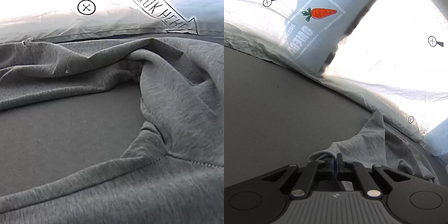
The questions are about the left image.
Tell me how far into the scene the spot at pixel (113, 189) sits, measured from the camera. In cm, please. No need to be exact.
=> 18 centimetres
Estimate the camera's range to the spot at pixel (125, 23). In cm, please. No need to be exact.
=> 52 centimetres
How far off is the spot at pixel (185, 201) from whoever took this picture, in cm? No need to be exact.
=> 17 centimetres
between the spot at pixel (160, 188) and the spot at pixel (99, 90) which is further from camera
=> the spot at pixel (99, 90)
Say the depth of the spot at pixel (36, 91). In cm, please. No need to be exact.
=> 33 centimetres
Estimate the camera's range to the spot at pixel (60, 13). In cm, please. No need to be exact.
=> 52 centimetres
I want to know how far the spot at pixel (113, 189) is from the spot at pixel (60, 13). In cm, please. No need to be exact.
=> 41 centimetres
Quick check: how far is the spot at pixel (185, 201) from the spot at pixel (125, 23), in cm? No need to be exact.
=> 41 centimetres
